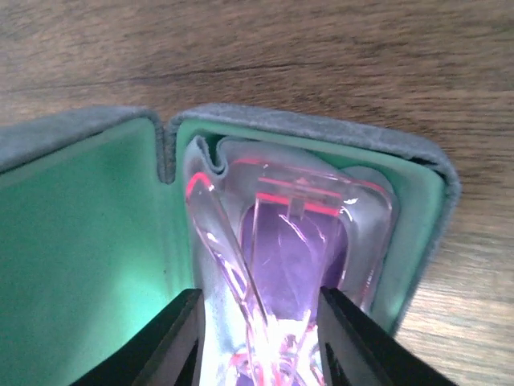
How far is the open teal case seen at 321,129 from the end effector fingertips in mm? Answer in JSON.
=> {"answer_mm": 56}
How should the jaws travel relative to themselves to get to the sunglasses seen at 289,241 in mm? Answer in JSON. Count left and down and forward as positive.
=> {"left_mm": -8, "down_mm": -21, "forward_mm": 4}
